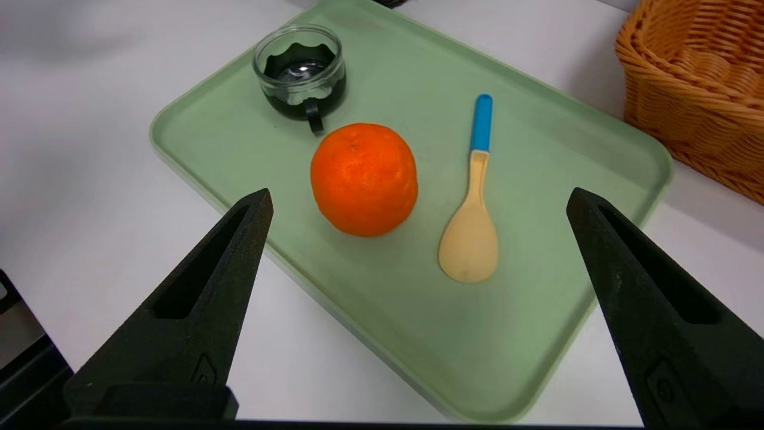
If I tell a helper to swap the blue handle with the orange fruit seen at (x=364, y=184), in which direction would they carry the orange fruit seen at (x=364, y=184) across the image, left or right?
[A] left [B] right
B

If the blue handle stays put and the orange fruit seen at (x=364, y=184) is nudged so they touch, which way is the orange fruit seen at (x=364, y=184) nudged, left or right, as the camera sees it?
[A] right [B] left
A

